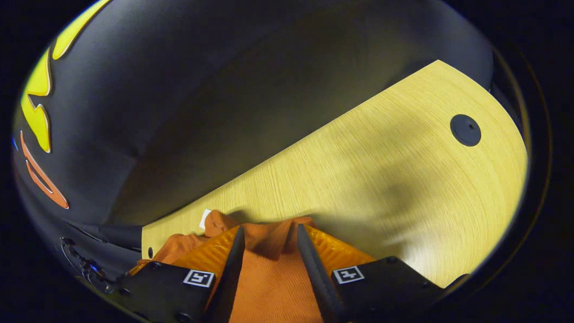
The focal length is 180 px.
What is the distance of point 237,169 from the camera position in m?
0.254

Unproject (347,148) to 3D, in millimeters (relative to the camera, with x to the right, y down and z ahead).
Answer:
(76, -18, 206)

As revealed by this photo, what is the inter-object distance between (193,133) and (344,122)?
193 mm

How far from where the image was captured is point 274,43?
113 millimetres

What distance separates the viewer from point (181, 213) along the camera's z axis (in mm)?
300

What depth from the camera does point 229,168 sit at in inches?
9.60

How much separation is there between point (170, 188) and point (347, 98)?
1.016 feet

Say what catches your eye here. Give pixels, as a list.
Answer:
- garment (271, 291)
- tag (203, 219)

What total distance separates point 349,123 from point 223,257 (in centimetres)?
22.2

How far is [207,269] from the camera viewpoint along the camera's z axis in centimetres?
7.1

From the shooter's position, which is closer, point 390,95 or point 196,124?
point 196,124

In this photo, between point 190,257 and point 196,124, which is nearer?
point 190,257

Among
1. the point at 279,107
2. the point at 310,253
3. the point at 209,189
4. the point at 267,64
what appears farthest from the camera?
the point at 209,189

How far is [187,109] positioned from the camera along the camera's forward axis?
0.456 feet

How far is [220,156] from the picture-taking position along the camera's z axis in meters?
0.216

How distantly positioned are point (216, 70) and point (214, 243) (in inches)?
6.14

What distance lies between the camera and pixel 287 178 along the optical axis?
0.227 meters

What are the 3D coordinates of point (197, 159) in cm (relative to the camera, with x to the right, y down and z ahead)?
(-11.6, -0.3, 20.3)
